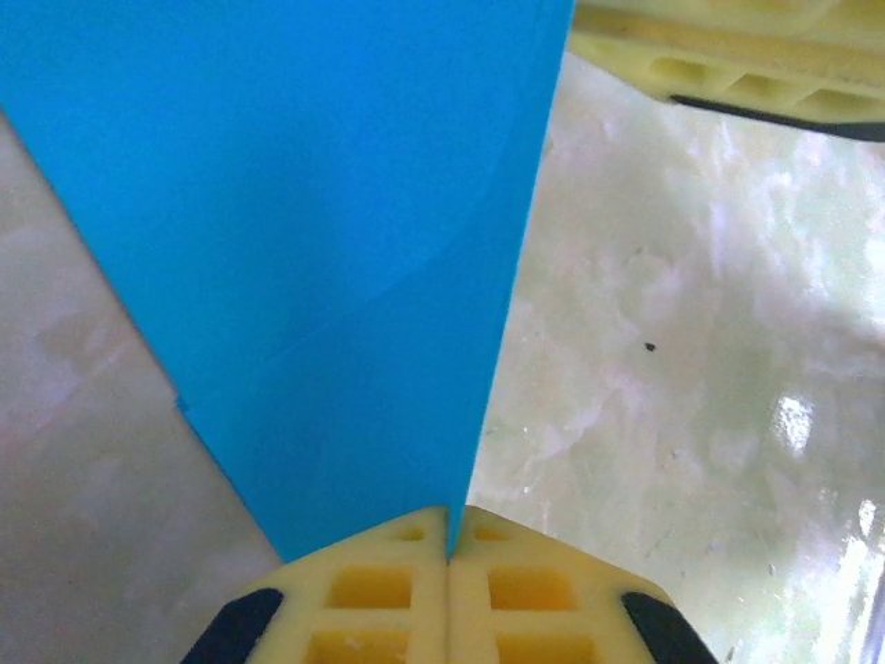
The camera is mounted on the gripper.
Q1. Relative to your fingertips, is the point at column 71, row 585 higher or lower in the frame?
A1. lower

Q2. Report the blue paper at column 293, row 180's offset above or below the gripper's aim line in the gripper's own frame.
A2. 51 mm up

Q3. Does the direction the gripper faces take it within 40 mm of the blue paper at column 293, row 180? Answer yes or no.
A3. no

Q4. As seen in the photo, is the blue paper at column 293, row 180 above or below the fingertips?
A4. above

